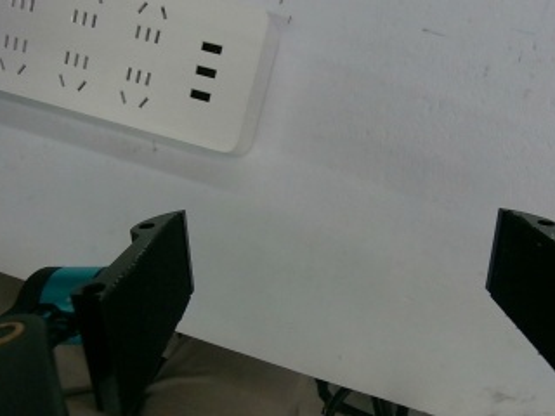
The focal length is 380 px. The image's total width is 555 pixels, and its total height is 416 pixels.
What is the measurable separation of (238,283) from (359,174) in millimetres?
110

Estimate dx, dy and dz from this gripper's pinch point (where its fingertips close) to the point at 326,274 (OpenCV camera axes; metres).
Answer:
(0.018, 0.036, 0.136)

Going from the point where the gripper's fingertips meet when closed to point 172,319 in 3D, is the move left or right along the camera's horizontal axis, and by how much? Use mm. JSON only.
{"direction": "left", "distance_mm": 40}

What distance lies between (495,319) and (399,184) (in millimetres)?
105

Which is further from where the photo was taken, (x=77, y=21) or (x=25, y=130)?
(x=25, y=130)

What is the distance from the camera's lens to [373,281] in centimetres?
24.2

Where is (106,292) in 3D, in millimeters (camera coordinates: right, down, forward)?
(-29, 14, 66)

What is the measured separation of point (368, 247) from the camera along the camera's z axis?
241 mm

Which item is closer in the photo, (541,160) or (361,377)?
(541,160)

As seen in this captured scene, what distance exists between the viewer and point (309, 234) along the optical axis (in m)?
0.248

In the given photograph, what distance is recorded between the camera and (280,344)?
0.847ft

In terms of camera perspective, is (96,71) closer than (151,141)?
Yes

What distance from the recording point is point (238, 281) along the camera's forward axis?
26.0cm

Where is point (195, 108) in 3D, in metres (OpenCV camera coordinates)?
(-0.048, -0.059, 0.225)

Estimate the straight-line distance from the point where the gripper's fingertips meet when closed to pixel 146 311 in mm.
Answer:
55

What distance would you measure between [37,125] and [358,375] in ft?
0.934

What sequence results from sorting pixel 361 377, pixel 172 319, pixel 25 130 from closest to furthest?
pixel 172 319 < pixel 361 377 < pixel 25 130

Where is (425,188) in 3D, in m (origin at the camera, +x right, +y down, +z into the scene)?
(0.093, -0.012, 0.231)

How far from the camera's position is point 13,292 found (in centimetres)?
43.9

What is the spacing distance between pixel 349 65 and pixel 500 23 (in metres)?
0.091

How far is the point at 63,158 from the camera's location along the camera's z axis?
276 mm

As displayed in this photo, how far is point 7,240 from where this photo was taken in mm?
290

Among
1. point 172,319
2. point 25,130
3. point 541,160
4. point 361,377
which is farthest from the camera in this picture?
point 25,130

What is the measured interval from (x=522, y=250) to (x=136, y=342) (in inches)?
3.47

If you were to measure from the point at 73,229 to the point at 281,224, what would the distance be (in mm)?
153

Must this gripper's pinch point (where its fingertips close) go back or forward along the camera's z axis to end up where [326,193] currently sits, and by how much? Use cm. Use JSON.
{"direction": "forward", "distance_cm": 13.2}

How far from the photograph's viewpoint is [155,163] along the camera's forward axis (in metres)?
0.264
